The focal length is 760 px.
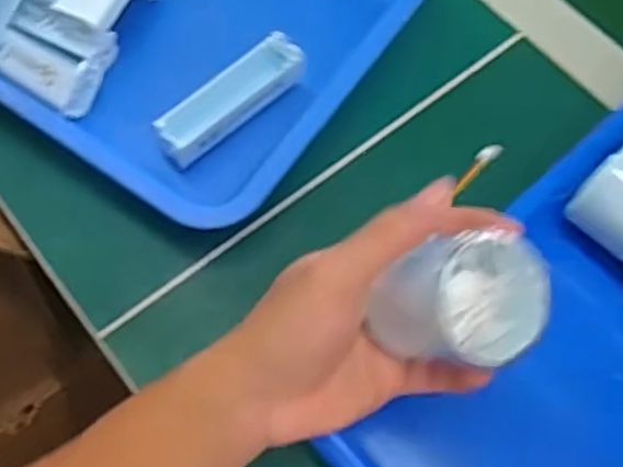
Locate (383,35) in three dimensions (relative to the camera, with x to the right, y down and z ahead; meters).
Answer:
(0.044, -0.127, 0.498)

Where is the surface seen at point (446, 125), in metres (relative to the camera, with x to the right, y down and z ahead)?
(0.095, -0.078, 0.568)

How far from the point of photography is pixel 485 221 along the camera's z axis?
0.355 m

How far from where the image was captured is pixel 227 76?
0.471m

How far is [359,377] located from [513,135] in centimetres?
26.3

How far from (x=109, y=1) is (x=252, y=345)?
27.2cm

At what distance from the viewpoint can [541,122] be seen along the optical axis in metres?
0.536

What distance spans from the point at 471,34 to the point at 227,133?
193 millimetres

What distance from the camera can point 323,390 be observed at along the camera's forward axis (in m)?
0.333

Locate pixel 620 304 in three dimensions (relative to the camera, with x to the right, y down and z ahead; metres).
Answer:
(0.180, 0.042, 0.474)

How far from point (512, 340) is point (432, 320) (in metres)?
0.038

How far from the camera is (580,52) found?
0.552m

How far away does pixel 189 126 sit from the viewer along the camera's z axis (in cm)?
45.6

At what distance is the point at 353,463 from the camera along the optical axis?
0.394 meters

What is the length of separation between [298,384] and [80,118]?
0.252m

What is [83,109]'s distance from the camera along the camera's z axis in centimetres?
48.3

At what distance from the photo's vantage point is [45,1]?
18.44 inches
